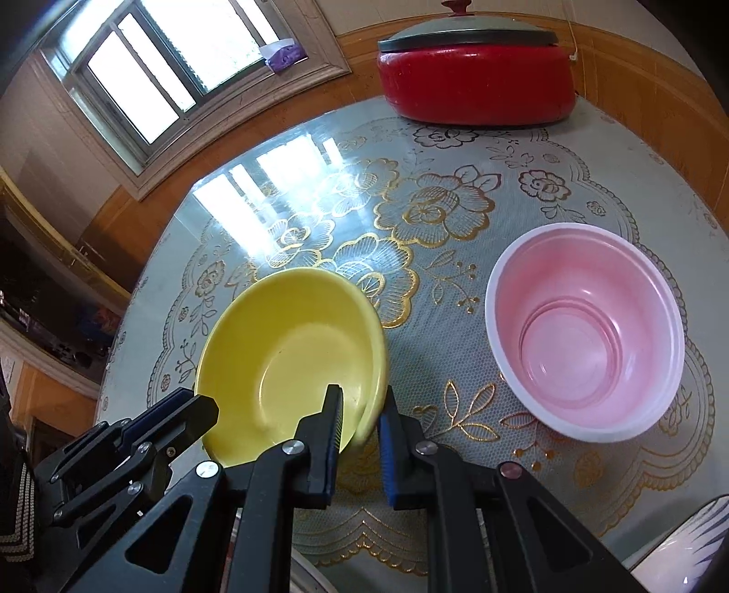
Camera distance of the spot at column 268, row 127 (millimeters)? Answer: 1022 millimeters
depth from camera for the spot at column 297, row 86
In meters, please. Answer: 0.86 meters
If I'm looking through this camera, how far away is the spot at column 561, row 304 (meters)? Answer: 0.14 meters
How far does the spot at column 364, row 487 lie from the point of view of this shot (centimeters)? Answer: 15 centimeters
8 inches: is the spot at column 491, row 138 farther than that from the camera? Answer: yes
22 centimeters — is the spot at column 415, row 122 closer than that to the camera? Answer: no
